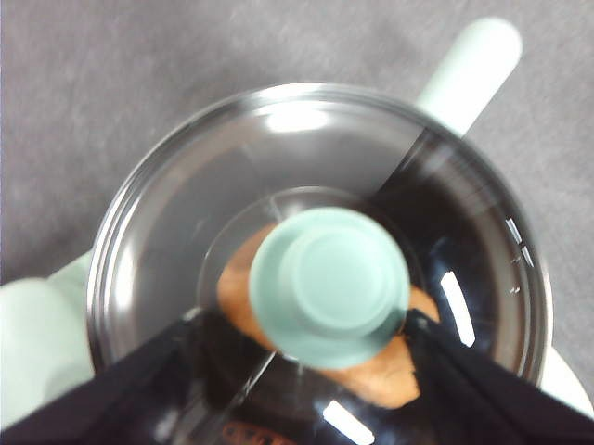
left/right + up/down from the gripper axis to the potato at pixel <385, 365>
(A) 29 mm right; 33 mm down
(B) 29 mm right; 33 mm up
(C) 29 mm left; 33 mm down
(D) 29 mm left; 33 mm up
(A)
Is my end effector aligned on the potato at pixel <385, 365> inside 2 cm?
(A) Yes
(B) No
(B)
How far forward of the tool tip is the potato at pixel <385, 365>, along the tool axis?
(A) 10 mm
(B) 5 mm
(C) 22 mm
(C)
